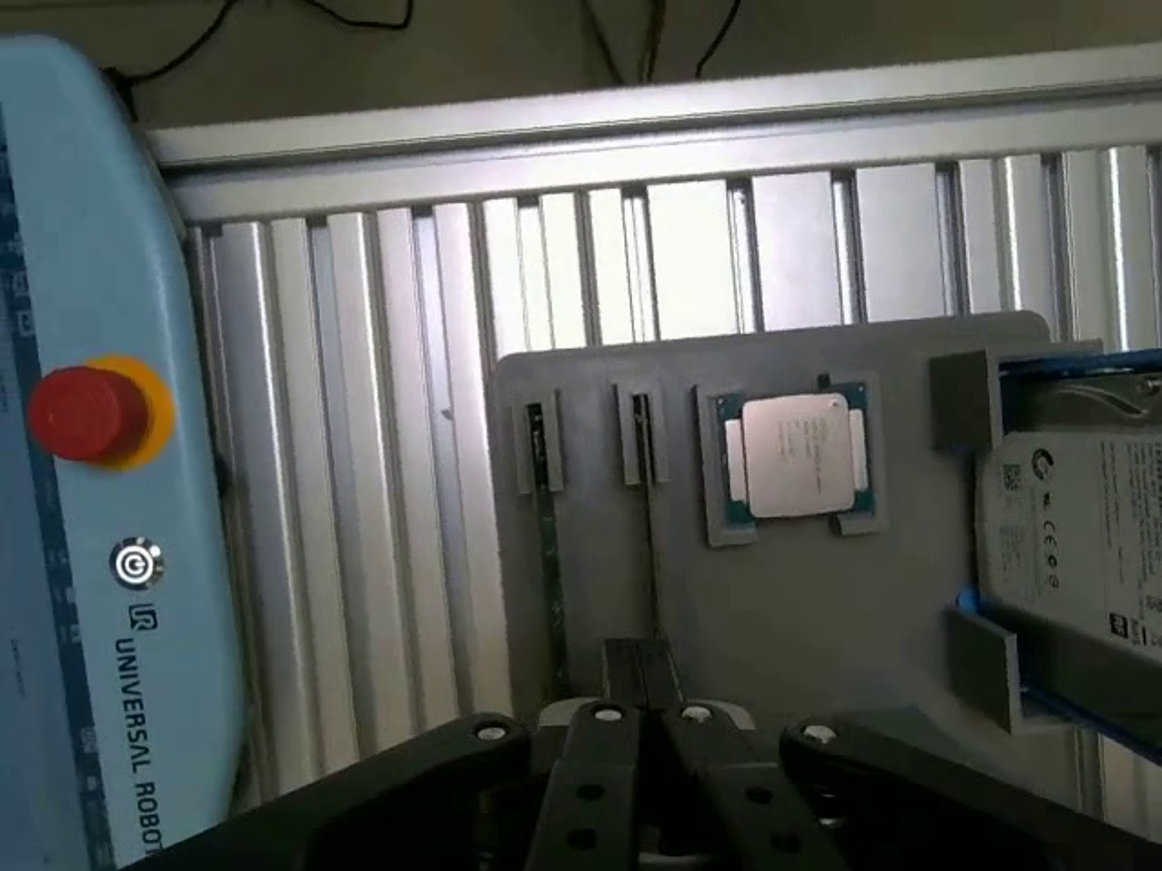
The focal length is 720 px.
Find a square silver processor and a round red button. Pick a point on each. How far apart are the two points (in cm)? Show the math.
Square silver processor: at (796, 436), depth ≈ 24.9 cm
Round red button: at (86, 412), depth ≈ 21.0 cm
Gap across the image ≈ 22.2 cm
Depth gap = 24.9 - 21.0 = 3.9 cm
Total distance = sqrt(gap across the image^2 + depth gap^2) = sqrt(22.2^2 + 3.9^2) = 22.5 cm
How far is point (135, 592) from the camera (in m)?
0.232
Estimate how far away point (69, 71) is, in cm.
22.7
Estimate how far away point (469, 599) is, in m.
0.275
